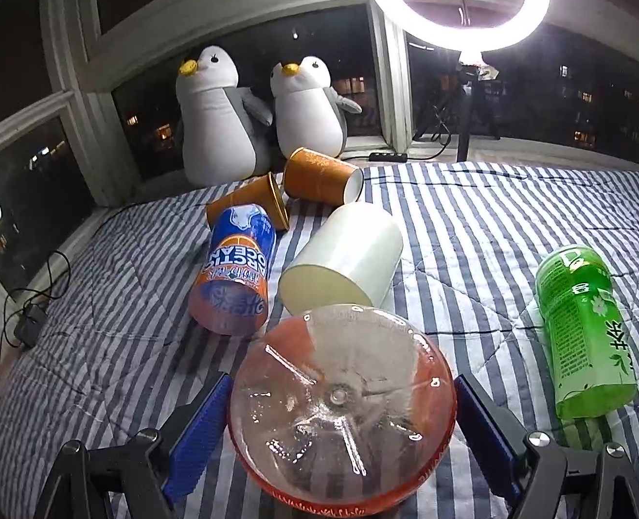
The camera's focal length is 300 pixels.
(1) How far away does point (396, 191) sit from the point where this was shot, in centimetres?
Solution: Point (396, 191) sits about 37.8 cm away.
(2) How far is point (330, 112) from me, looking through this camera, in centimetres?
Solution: The depth is 45.8 cm.
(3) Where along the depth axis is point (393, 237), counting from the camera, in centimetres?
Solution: The depth is 22.5 cm.
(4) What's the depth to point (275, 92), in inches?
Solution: The depth is 17.8 in.
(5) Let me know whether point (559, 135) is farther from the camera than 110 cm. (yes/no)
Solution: no
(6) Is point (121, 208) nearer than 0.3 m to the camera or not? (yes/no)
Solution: no
